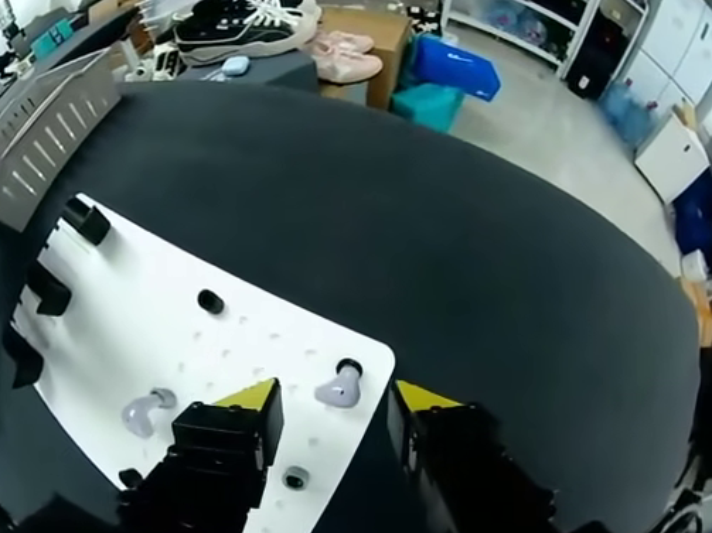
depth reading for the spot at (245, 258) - 17 cm
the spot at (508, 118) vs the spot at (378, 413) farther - the spot at (508, 118)
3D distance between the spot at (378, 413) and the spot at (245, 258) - 12 cm
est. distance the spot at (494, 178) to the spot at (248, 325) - 20 cm
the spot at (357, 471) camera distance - 13 cm
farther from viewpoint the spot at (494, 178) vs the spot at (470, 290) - the spot at (494, 178)
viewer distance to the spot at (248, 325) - 15 cm
